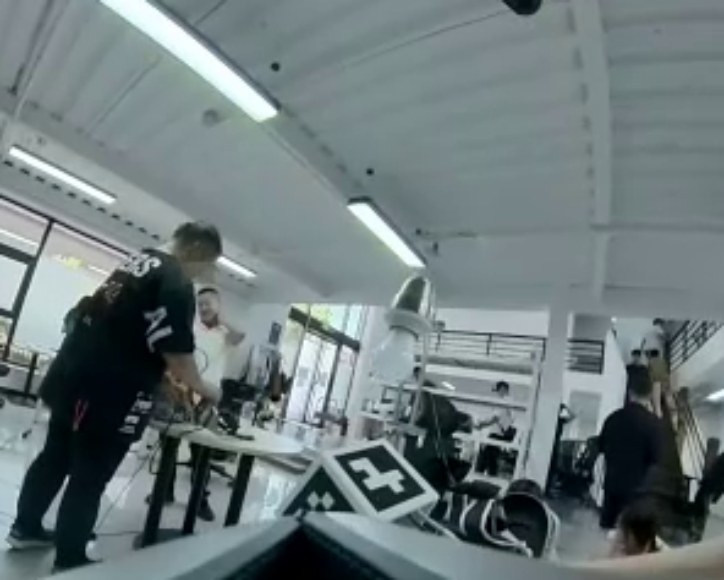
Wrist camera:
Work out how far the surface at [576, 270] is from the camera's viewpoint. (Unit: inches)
156.6

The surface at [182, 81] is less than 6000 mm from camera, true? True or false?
true

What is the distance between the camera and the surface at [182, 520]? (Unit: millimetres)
1992

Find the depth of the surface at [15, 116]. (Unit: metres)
2.375

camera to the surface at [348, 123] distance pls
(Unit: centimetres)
264.3

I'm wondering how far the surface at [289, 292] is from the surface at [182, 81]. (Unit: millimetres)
2887

